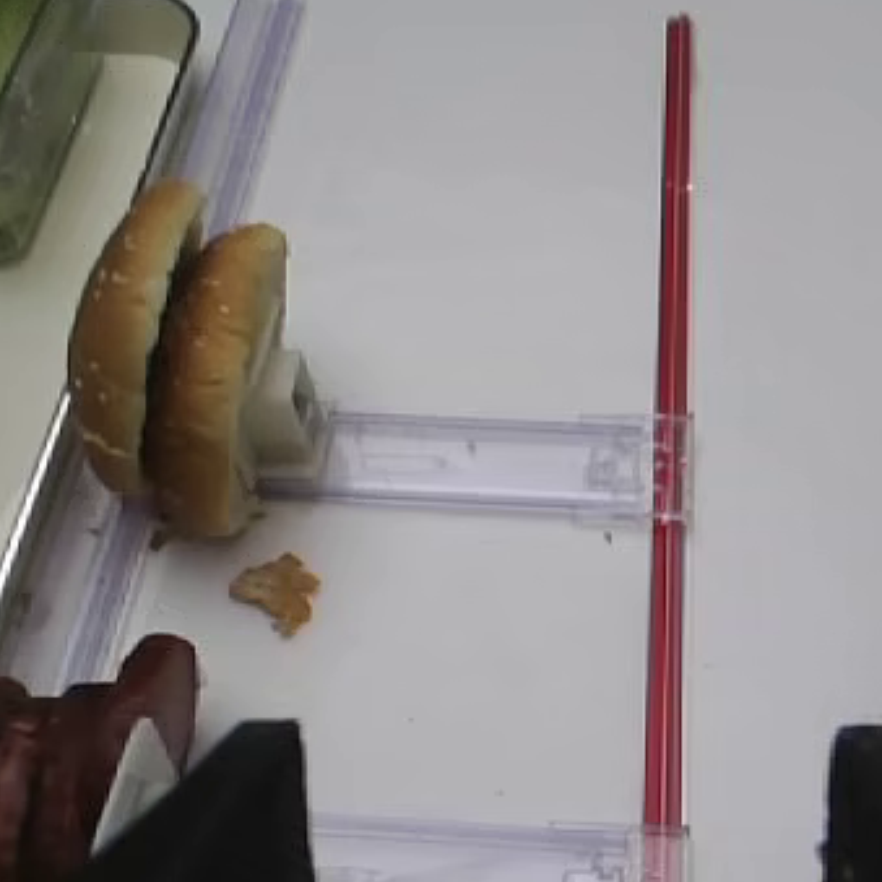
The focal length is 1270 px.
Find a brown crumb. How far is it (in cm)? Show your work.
Location: (282, 586)
Edges: (256, 568), (308, 620)
Size in pixels = sqrt((308 - 256)^2 + (620 - 568)^2) = 74 px
Real size ≈ 2.3 cm
Distance = focal length * real size / size in pixels = 1270 * 2.3 / 74 = 39.5 cm
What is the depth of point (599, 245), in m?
0.46
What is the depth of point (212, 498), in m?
0.35
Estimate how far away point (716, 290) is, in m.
0.44
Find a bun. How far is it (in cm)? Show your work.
Location: (154, 238)
Edges: (95, 472), (159, 182)
Size in pixels = sqrt((159 - 95)^2 + (472 - 182)^2) = 297 px
Real size ≈ 7.8 cm
Distance = focal length * real size / size in pixels = 1270 * 7.8 / 297 = 33.4 cm
